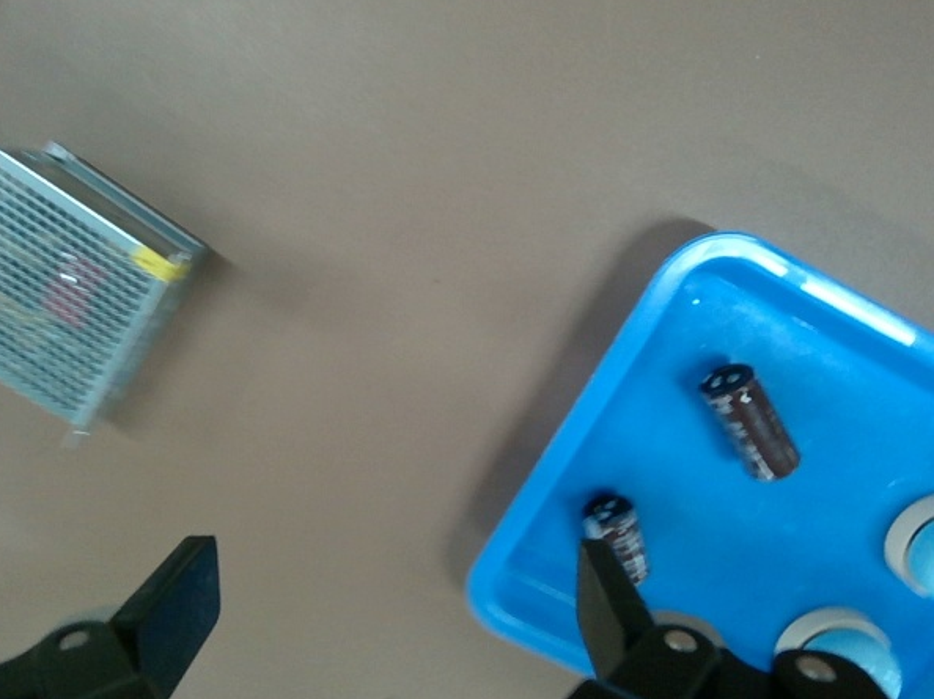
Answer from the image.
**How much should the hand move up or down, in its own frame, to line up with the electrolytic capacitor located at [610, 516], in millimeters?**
52 millimeters down

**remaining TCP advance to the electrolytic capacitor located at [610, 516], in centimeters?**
about 17.5 centimeters

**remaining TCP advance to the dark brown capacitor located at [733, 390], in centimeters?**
about 15.3 centimeters

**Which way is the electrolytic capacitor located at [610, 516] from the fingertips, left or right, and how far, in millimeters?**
109 millimeters to the right

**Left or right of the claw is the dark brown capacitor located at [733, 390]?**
right

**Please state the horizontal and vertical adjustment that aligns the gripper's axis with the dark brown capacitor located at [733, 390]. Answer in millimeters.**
164 millimeters to the right, then 23 millimeters up

